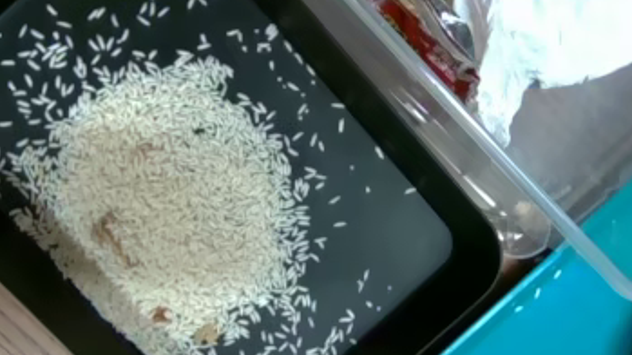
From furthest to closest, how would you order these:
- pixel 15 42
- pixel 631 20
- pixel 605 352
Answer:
pixel 605 352 → pixel 631 20 → pixel 15 42

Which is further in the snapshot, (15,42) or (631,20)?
(631,20)

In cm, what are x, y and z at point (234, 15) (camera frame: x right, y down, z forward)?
(-4.2, -8.3, 30.7)

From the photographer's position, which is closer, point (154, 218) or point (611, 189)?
point (154, 218)

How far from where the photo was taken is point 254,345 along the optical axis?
12.40 inches

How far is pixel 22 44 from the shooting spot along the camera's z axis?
11.61 inches

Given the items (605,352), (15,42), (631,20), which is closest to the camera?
(15,42)

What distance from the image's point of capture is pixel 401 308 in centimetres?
32.3

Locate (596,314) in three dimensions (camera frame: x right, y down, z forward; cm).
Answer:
(16.1, 7.9, 33.6)

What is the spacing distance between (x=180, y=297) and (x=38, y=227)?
3.20 inches

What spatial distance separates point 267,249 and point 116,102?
0.356 ft

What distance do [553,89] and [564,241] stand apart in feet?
0.273

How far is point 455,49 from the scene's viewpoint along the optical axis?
273mm

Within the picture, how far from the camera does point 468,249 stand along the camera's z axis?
32.2 cm

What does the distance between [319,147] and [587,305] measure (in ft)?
0.587

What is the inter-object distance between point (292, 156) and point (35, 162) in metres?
0.132

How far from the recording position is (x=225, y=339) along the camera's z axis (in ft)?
1.025

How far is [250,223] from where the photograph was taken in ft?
1.022

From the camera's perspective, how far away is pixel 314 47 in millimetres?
308

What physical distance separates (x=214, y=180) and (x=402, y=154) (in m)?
0.101

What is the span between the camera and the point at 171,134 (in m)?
0.305

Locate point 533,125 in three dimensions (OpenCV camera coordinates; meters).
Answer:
(0.118, -0.028, 0.324)
